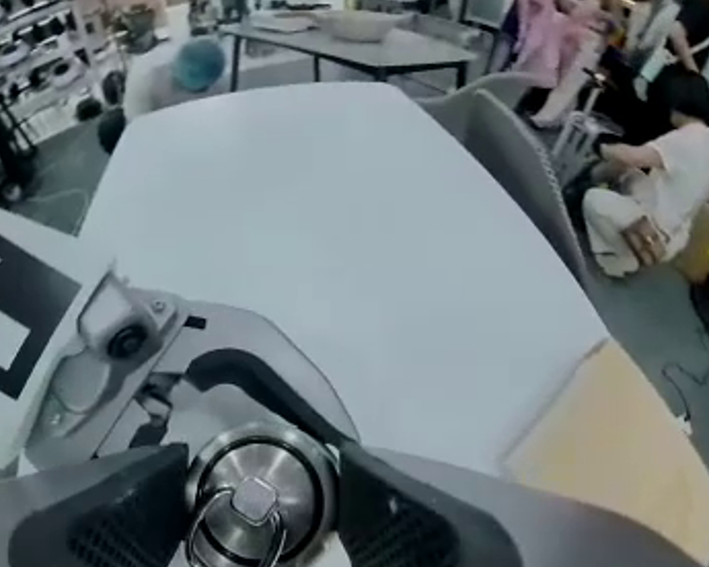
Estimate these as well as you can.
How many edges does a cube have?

Twelve edges

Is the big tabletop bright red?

No, it's white.

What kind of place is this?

It looks like a busy indoor workspace with tables, shelves and people.

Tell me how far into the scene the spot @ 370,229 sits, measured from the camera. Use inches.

15.1 inches.

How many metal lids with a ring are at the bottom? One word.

One

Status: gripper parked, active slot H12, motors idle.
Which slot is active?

The active slot is H12.

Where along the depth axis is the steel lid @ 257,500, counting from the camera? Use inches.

3.1 inches.

